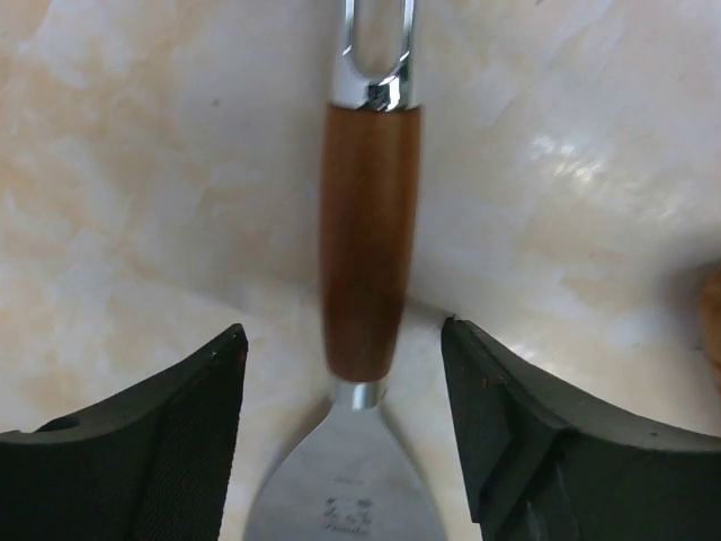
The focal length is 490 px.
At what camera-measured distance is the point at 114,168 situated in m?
0.147

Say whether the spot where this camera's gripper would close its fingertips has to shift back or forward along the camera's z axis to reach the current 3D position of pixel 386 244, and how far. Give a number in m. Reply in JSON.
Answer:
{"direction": "back", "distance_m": 0.028}

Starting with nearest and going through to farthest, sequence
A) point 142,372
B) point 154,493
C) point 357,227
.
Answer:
point 154,493, point 357,227, point 142,372

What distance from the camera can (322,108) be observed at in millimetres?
133

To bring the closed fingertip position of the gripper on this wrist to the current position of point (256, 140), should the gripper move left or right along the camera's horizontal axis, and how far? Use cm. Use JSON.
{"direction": "left", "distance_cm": 2.7}

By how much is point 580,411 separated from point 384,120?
72 mm

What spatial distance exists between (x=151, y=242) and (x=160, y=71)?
0.053m

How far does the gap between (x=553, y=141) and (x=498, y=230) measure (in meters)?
0.028

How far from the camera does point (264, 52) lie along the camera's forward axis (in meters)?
0.129

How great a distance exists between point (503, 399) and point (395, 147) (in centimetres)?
6.0

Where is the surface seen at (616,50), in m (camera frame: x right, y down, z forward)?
(0.062, -0.053, 0.118)

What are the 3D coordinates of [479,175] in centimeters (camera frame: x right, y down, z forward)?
(3.2, -2.6, 13.4)

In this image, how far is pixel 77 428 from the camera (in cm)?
6.8

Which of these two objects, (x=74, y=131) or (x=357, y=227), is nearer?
(x=357, y=227)

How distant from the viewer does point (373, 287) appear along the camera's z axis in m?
0.126

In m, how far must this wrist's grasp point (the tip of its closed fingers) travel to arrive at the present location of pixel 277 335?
0.029

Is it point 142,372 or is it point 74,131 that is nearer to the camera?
point 74,131

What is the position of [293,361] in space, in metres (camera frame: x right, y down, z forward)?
(-0.023, 0.031, 0.166)

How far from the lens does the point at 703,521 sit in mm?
48

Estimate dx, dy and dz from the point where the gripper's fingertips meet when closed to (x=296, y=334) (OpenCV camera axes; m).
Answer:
(-0.019, 0.002, 0.013)

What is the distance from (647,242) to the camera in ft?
0.443

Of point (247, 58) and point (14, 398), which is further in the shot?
point (14, 398)

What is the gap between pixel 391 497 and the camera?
0.184 m

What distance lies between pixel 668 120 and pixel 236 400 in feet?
0.434

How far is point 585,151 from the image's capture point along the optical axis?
0.128 metres

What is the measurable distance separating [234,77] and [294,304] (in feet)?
0.230

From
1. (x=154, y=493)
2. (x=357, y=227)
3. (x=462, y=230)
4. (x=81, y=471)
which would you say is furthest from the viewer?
(x=462, y=230)
